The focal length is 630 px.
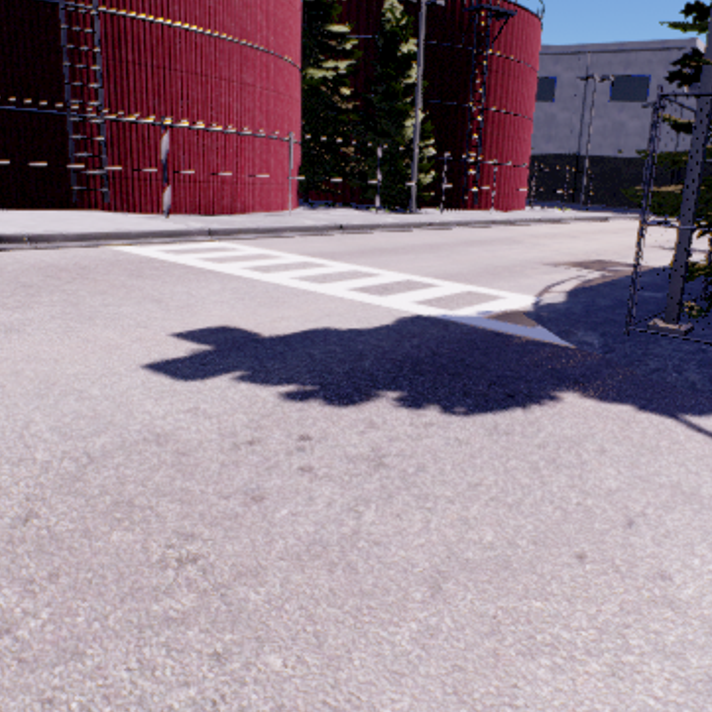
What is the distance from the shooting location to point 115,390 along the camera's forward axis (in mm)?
5929

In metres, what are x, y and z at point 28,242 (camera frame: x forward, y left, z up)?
(14.13, 6.55, 2.37)

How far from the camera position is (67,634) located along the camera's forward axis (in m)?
2.98

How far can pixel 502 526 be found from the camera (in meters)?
3.73

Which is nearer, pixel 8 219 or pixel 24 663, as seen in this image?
pixel 24 663

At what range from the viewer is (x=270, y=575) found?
3334mm

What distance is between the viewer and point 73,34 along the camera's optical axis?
2002 centimetres

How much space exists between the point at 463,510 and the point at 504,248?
15.9 m

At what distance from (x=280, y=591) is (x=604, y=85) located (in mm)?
68212

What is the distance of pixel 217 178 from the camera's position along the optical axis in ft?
77.3

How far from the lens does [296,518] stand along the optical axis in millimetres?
3853

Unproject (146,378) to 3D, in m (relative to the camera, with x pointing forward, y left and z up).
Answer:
(6.25, 1.87, -0.19)

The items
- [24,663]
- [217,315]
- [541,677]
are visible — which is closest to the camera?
[541,677]

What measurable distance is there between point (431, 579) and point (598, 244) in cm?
2102

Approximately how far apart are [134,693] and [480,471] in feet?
8.29

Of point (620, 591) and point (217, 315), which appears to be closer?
point (620, 591)

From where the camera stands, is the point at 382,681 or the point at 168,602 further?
the point at 168,602

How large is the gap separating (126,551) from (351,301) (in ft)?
22.4

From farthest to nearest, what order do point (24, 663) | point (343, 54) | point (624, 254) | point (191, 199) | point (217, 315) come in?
point (343, 54)
point (191, 199)
point (624, 254)
point (217, 315)
point (24, 663)

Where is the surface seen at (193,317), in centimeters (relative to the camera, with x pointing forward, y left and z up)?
(866, 203, 52)

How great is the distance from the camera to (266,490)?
4175 mm

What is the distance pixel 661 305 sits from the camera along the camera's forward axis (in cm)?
1009

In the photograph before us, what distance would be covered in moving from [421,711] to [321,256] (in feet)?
42.9
